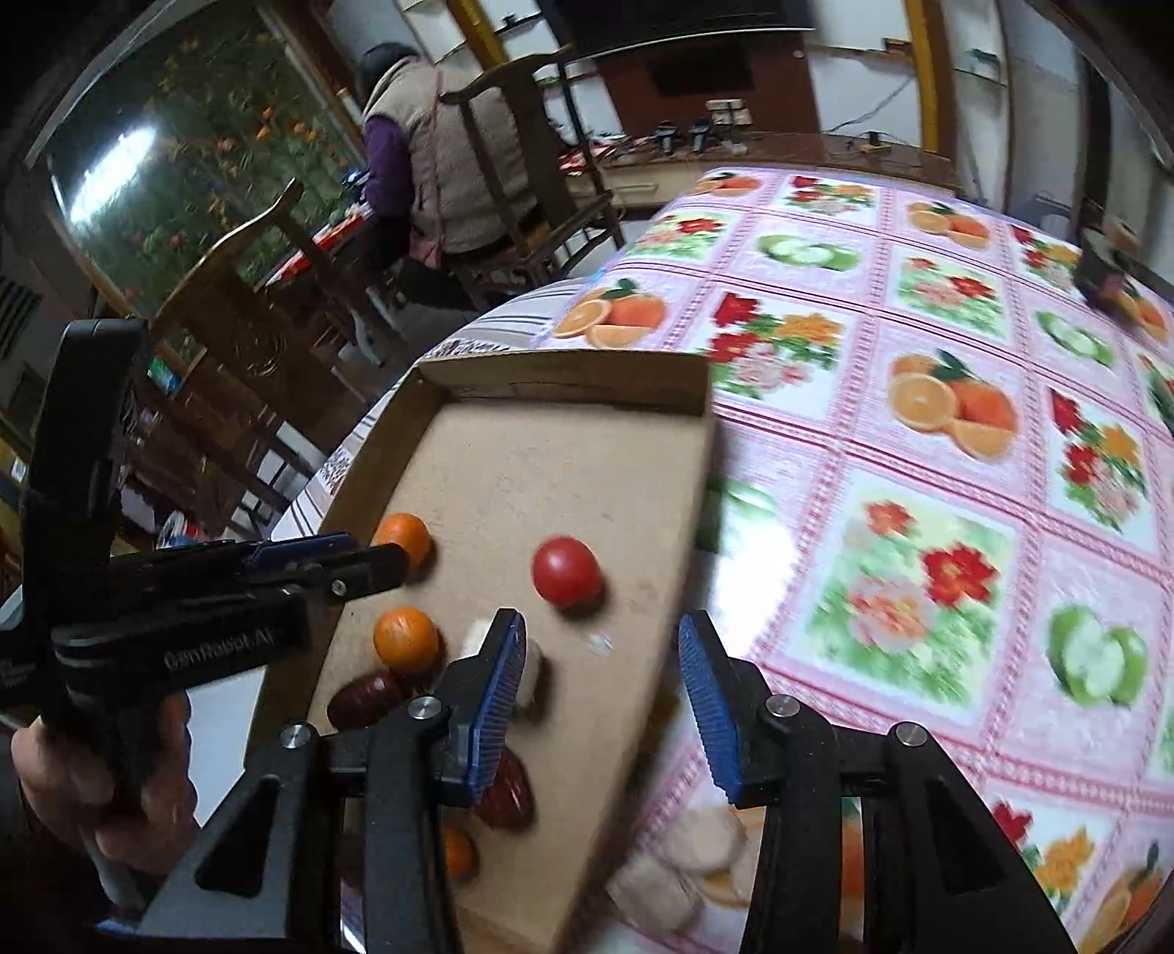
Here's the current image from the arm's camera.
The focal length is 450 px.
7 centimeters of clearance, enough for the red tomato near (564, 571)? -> Yes
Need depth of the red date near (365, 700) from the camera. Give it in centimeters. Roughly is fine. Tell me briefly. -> Estimated at 19 centimeters.
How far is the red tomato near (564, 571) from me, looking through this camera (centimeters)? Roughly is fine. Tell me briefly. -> Its depth is about 19 centimeters.
